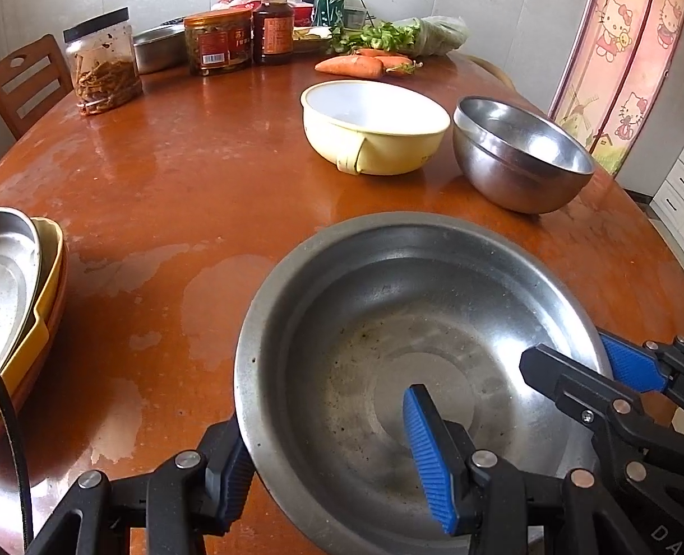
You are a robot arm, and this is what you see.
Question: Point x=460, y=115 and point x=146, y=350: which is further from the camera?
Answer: Point x=460, y=115, by depth.

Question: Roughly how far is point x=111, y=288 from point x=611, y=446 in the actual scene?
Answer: Somewhere around 23.8 cm.

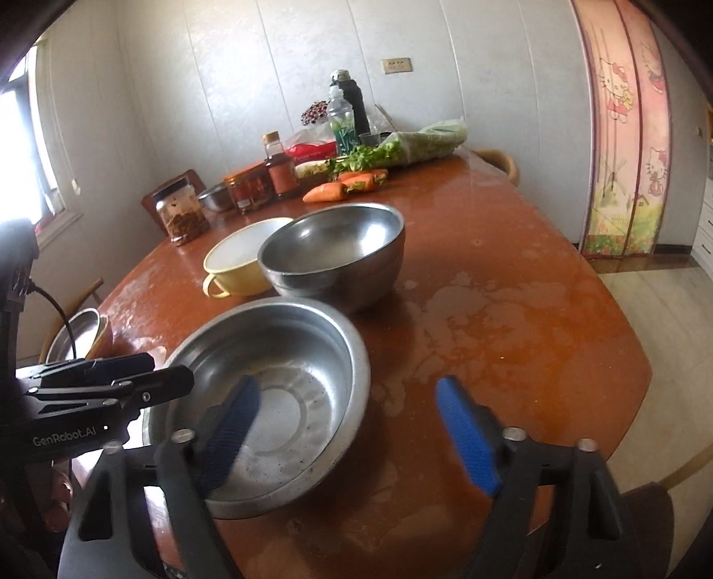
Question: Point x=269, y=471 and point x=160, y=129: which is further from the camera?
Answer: Point x=160, y=129, by depth.

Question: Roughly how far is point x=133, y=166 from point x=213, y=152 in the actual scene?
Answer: Somewhere around 49.0 cm.

